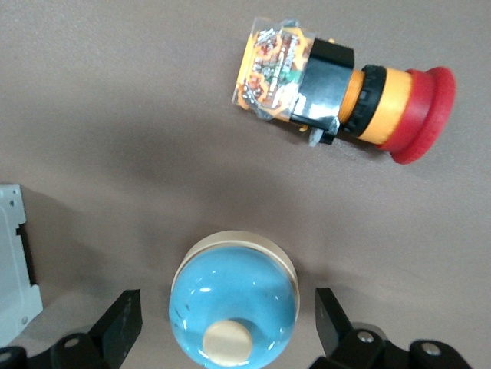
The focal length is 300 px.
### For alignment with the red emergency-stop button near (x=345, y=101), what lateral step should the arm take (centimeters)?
4.7 right

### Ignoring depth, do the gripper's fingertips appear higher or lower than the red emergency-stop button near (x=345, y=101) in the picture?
lower

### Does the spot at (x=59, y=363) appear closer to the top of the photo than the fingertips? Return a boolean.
false

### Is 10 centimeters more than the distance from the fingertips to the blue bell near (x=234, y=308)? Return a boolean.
true

